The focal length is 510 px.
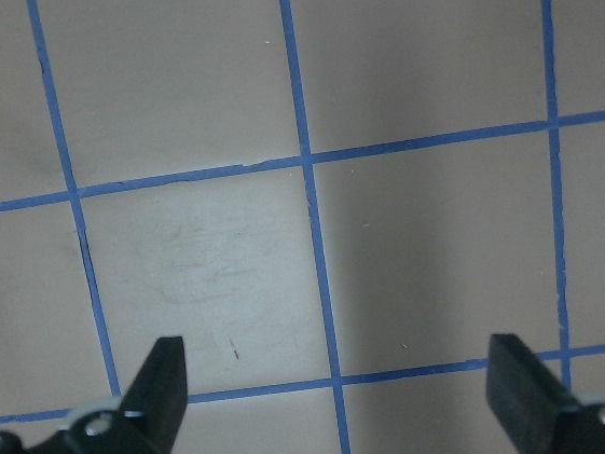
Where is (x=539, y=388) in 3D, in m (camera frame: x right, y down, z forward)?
(0.053, 0.036, 0.113)

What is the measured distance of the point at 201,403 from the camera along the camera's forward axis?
55.5 centimetres

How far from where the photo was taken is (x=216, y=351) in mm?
543

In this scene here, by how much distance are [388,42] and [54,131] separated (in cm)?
34.2

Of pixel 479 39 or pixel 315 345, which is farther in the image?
pixel 315 345

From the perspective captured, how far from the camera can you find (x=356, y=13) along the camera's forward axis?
47.5 centimetres

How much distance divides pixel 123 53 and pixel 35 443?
0.442 meters

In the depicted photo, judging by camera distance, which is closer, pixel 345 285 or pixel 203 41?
pixel 203 41

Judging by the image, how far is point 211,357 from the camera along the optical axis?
1.787ft

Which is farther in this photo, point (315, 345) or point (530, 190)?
point (315, 345)

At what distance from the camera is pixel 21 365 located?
0.552 meters

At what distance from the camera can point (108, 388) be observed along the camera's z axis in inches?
21.85

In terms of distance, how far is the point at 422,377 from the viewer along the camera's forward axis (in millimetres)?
542

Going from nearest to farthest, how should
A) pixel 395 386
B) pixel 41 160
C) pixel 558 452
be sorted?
pixel 558 452 < pixel 41 160 < pixel 395 386

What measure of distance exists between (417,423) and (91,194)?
0.424 metres

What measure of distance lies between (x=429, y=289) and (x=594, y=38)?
0.942 feet

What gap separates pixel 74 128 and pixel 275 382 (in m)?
0.336

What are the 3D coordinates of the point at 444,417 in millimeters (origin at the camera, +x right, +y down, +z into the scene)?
(155, 207, 550)

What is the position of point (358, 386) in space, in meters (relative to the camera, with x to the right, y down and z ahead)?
(0.060, 0.172, 0.546)

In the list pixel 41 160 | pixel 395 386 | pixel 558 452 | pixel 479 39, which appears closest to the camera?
pixel 558 452

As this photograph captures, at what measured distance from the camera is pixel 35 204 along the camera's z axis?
1.700ft

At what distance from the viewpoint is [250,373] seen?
547 millimetres

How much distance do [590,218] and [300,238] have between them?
29.2cm
